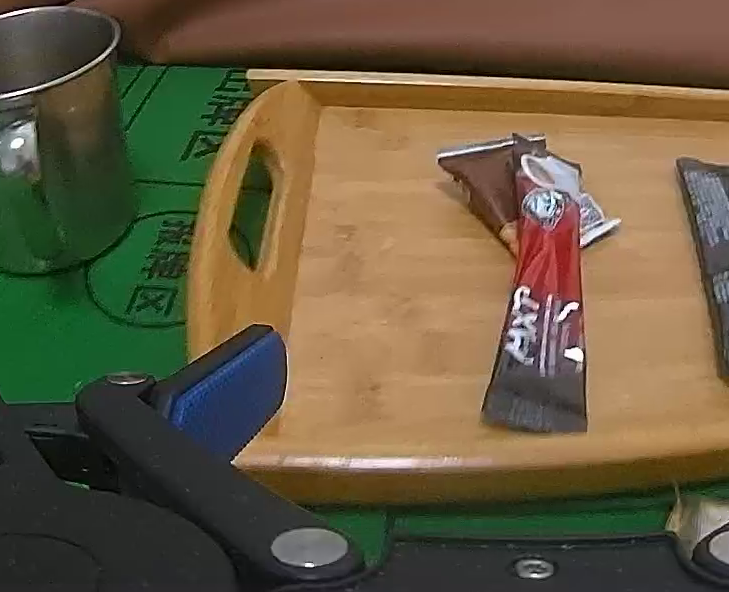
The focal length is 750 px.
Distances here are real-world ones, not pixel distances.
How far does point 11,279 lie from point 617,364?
257mm

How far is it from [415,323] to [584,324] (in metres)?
0.065

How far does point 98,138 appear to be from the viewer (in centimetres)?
29.3

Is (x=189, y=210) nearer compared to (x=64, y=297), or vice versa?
(x=64, y=297)

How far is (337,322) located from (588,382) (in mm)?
95

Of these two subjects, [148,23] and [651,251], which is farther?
[148,23]

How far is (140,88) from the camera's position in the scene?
443mm

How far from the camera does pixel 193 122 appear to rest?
41.3 centimetres

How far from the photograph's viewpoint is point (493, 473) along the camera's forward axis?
0.703 ft

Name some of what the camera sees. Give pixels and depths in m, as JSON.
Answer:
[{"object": "bamboo tray", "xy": [376, 310], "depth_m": 0.287}]

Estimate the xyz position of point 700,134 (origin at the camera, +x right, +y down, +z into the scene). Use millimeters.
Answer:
(191, -90, 387)

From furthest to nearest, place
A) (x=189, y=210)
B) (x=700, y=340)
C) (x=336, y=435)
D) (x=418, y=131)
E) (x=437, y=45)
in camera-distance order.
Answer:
1. (x=437, y=45)
2. (x=418, y=131)
3. (x=189, y=210)
4. (x=700, y=340)
5. (x=336, y=435)

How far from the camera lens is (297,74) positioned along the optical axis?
0.398 meters

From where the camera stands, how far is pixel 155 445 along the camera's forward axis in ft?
0.288

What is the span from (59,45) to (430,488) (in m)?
0.258

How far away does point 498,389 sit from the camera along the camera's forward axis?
24.0 cm

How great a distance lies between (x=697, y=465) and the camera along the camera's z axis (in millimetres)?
217

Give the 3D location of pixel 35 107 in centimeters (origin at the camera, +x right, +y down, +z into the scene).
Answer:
(-12.8, -6.4, 25.8)
